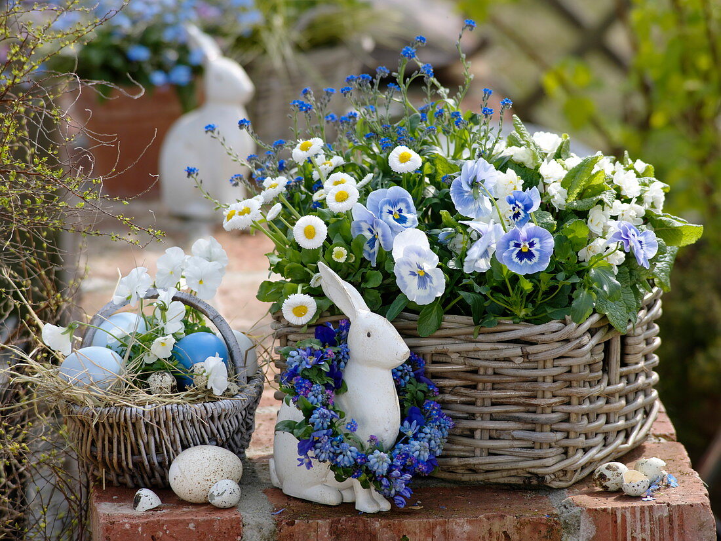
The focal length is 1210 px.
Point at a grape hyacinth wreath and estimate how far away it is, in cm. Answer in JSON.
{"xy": [340, 431], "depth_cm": 100.4}
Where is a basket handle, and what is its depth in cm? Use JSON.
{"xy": [194, 304], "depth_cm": 111.9}
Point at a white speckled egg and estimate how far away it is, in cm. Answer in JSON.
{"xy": [202, 471], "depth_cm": 103.9}
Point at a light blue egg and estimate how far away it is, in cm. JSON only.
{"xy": [92, 367], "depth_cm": 105.9}
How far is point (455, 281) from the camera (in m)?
1.066
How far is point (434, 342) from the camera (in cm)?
106.2
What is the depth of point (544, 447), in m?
1.068
